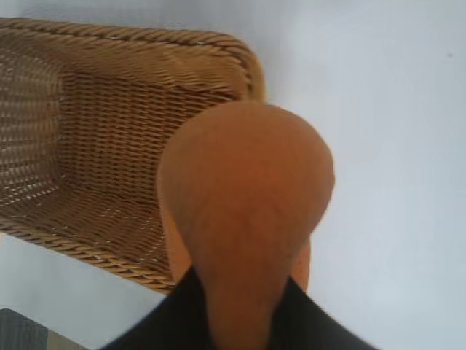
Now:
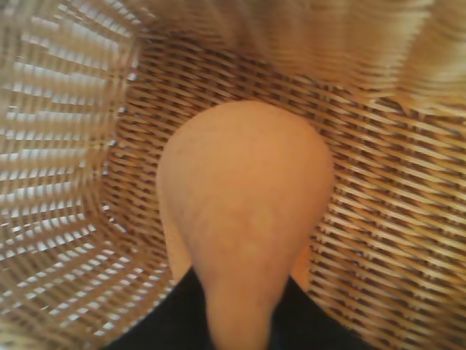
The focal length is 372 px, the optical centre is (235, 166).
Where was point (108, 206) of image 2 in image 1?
[65, 175]
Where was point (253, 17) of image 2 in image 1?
[99, 58]
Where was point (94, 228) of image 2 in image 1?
[57, 187]
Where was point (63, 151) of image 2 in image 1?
[31, 146]
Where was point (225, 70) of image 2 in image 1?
[107, 84]
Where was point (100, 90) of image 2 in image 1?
[44, 109]
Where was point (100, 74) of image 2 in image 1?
[42, 100]
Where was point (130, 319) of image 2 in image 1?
[77, 219]
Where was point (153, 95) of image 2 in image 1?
[74, 106]
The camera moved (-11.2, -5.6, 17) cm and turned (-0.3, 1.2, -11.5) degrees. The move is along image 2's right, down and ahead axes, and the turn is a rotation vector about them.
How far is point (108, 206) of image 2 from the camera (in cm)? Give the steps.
In image 1: (65, 175)
Lens distortion: small
With the camera's turn undone = (65, 175) rotated by (0.3, -1.2, 11.5) degrees = (57, 138)
Disparity in y = 138 - 206 = -68 px
Pixels from centre = 138 - 166 = -28 px
Depth = (focal length * move down - pixels from centre * move ahead) / disparity = (372 * (-5.6) - (-28) * 17) / (-68) = (-2083.2 - (-476)) / (-68) = -1607.2 / (-68) = 23.6 cm
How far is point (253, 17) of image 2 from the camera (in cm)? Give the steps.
In image 1: (99, 58)
Lens distortion: small
With the camera's turn undone = (99, 58) rotated by (0.3, -1.2, 11.5) degrees = (115, 29)
Disparity in x = 115 - 253 = -138 px
Pixels from centre = 115 - 235 = -120 px
Depth = (focal length * move right - pixels from centre * move ahead) / disparity = (372 * (-11.2) - (-120) * 17) / (-138) = (-4166.4 - (-2040)) / (-138) = -2126.4 / (-138) = 15.4 cm
